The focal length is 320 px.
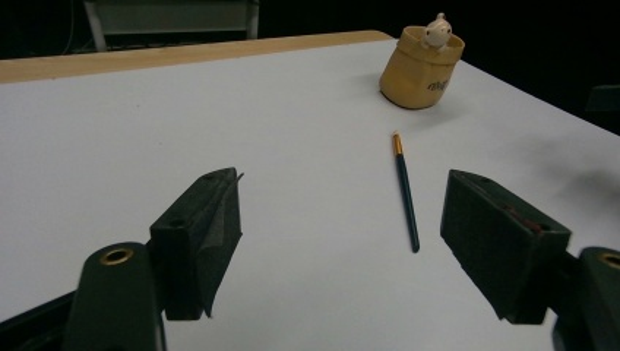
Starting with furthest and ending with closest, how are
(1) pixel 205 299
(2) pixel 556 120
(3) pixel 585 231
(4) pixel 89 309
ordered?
(2) pixel 556 120 > (3) pixel 585 231 > (1) pixel 205 299 > (4) pixel 89 309

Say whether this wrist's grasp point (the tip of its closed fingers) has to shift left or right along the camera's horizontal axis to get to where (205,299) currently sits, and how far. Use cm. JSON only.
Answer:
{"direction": "left", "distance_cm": 3.4}

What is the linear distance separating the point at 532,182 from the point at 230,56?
1.384ft

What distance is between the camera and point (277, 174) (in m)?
0.268

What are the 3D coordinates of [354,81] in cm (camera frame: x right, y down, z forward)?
(6.0, -12.9, 43.2)

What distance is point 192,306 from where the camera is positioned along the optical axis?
7.2 centimetres

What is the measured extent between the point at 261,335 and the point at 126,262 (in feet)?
0.424

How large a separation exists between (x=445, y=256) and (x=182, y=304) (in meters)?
0.210

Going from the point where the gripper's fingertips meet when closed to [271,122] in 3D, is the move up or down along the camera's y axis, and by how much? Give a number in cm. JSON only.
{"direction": "up", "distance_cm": 6.2}

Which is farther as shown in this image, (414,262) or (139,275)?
(414,262)

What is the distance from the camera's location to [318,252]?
218 mm

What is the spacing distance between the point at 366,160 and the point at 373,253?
0.107 m

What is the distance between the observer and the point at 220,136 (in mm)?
294

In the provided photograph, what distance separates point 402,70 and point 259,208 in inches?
9.76

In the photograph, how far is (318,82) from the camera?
0.409 meters

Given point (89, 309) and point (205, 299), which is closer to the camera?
point (89, 309)

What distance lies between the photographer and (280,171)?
272 millimetres

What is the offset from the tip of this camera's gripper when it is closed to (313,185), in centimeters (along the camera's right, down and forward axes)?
(-0.7, 0.0, 15.3)

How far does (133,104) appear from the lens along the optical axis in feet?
1.006

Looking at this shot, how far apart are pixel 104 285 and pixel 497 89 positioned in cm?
56.9

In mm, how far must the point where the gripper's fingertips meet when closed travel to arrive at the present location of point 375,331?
113

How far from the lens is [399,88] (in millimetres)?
381

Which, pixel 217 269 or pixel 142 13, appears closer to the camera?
pixel 217 269

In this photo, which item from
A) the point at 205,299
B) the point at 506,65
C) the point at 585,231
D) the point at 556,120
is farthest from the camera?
the point at 506,65

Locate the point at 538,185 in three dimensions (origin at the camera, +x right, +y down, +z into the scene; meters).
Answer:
(0.235, 0.009, 0.323)

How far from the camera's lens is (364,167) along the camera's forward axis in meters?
0.296

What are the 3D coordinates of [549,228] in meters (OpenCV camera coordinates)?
(0.051, 0.011, 0.067)
